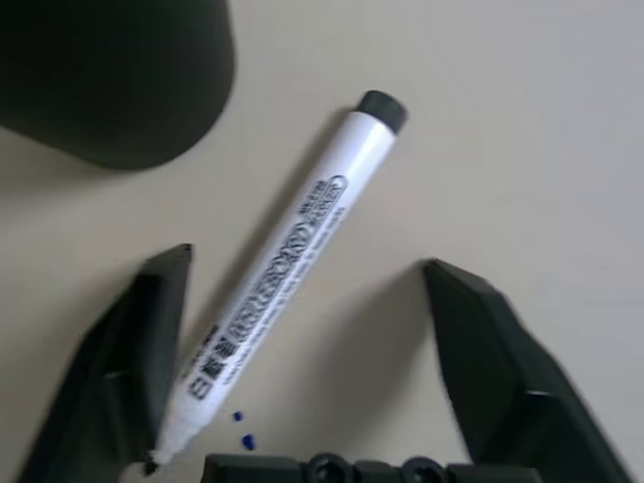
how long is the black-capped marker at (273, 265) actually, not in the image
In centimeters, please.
Roughly 12.1 cm.

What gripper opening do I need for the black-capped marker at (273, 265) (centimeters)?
Roughly 1.4 cm.

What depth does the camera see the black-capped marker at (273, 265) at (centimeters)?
Roughly 12.4 cm.

